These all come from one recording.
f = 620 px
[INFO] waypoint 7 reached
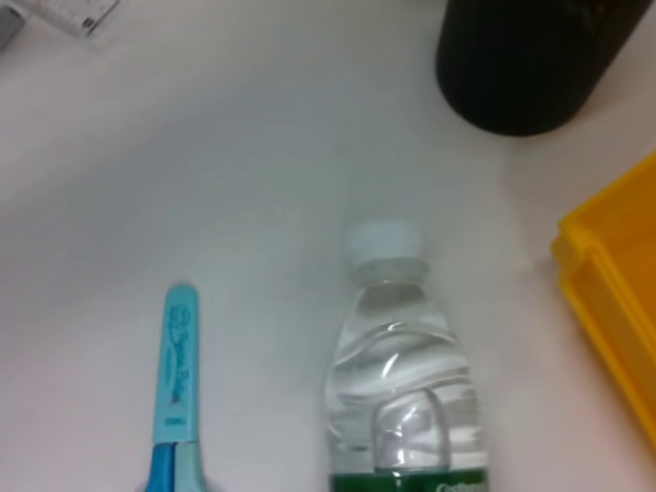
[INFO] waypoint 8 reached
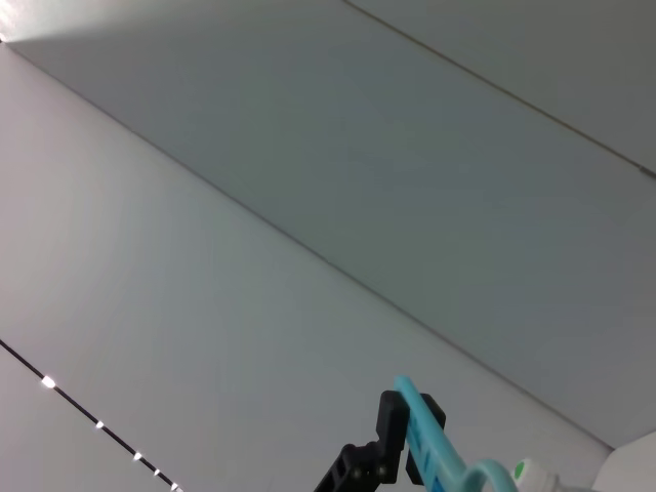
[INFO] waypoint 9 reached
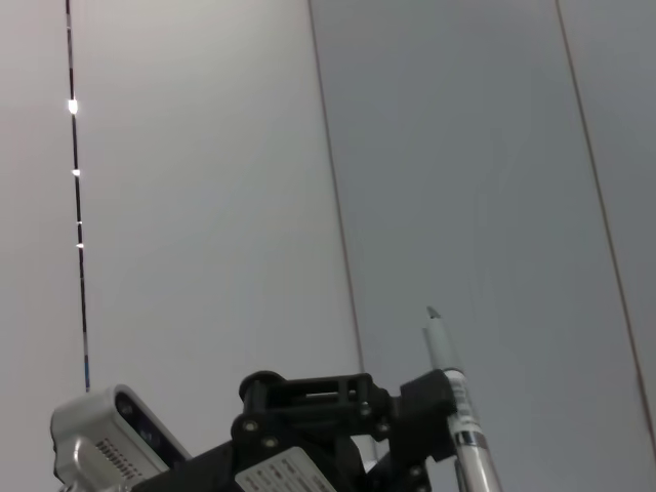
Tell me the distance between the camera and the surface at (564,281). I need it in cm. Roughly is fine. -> 58 centimetres
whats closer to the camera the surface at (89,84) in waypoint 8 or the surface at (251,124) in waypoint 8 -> the surface at (251,124) in waypoint 8
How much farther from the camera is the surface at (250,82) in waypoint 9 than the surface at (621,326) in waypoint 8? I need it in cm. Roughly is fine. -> 31 centimetres
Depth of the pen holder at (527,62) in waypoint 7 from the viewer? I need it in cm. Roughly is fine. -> 25 centimetres
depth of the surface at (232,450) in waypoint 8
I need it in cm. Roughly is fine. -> 78 centimetres
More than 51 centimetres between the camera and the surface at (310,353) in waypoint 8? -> yep
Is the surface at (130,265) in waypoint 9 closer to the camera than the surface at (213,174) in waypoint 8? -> yep
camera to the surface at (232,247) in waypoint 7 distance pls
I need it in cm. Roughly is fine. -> 29 centimetres
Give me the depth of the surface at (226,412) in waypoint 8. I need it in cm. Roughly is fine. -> 80 centimetres
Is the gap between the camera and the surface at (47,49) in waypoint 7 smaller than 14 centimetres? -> nope
